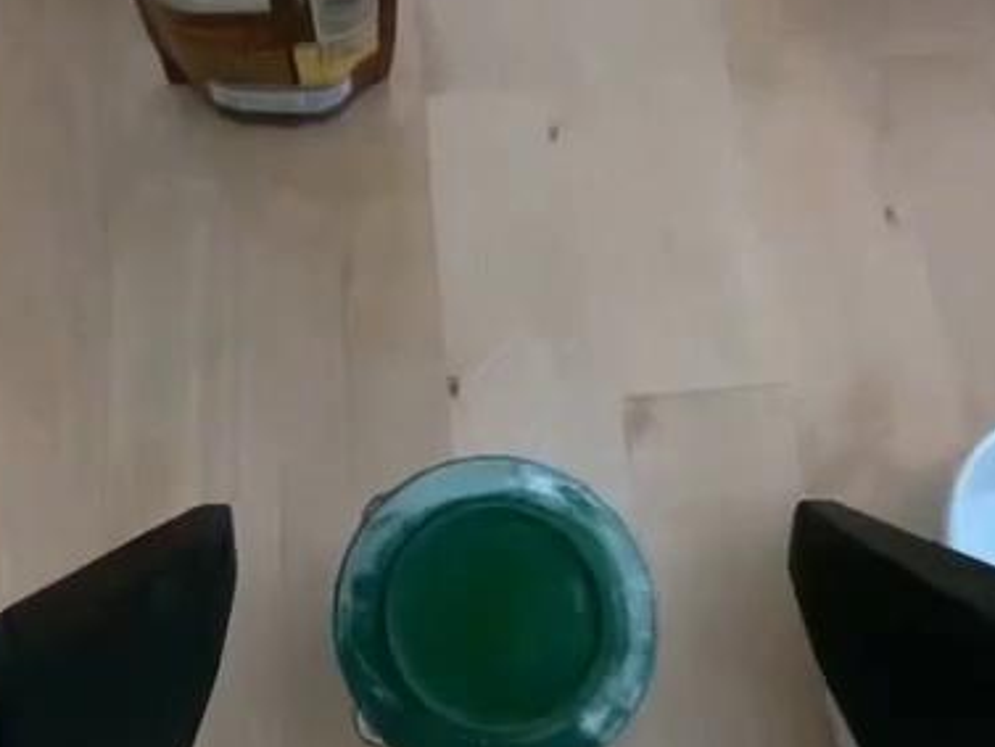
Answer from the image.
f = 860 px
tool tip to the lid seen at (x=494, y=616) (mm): 14
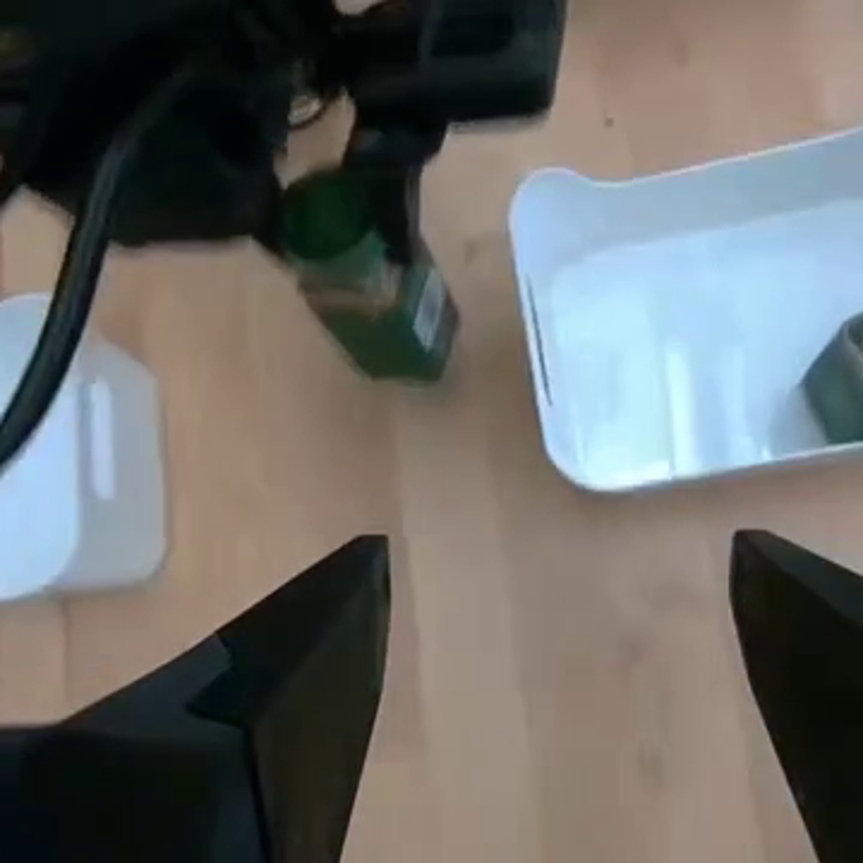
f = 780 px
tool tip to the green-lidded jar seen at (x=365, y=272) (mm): 196
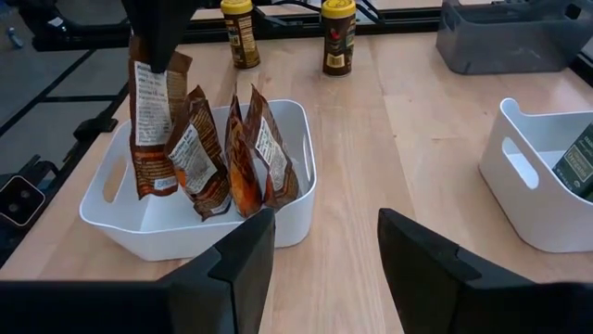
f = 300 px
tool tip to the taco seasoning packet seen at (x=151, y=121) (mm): 187
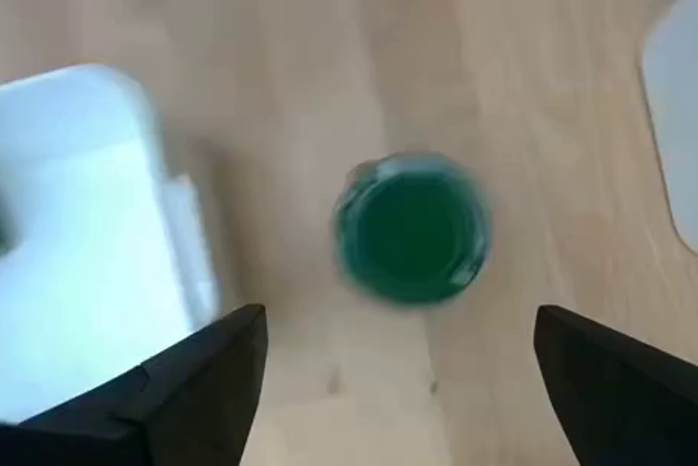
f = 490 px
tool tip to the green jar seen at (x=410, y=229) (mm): 38
